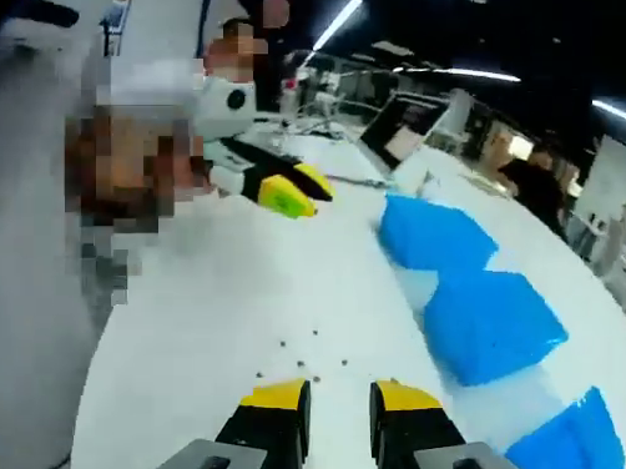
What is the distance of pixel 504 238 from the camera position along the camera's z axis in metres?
0.507

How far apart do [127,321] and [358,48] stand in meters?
5.075

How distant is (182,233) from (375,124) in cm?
69.4

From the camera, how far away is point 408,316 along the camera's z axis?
0.849 feet

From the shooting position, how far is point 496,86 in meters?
3.071

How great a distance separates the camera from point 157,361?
16.8cm

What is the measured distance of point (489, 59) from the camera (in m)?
2.802

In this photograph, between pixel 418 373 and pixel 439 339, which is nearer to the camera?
pixel 418 373

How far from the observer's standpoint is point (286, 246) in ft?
1.078

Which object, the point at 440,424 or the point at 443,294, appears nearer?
the point at 440,424

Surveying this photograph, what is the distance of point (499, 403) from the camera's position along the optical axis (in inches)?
6.59

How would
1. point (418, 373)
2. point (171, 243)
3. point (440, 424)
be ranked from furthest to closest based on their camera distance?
point (171, 243) → point (418, 373) → point (440, 424)

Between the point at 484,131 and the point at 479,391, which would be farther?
the point at 484,131

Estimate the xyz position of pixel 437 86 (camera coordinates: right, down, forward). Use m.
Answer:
(2.108, -2.710, 3.779)

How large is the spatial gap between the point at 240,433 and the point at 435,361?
215 millimetres

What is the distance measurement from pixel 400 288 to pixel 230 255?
0.673 feet

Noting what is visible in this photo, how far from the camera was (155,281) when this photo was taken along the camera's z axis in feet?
0.782

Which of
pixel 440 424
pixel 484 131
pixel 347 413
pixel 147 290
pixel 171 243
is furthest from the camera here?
pixel 484 131

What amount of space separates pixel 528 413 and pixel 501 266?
0.305 metres

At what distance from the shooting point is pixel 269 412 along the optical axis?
0.075 m

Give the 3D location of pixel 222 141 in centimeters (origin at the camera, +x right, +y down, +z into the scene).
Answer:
(-8.9, -9.1, 23.4)

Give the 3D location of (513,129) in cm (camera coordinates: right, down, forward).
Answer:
(320.3, -185.4, 314.8)

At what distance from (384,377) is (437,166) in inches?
38.82
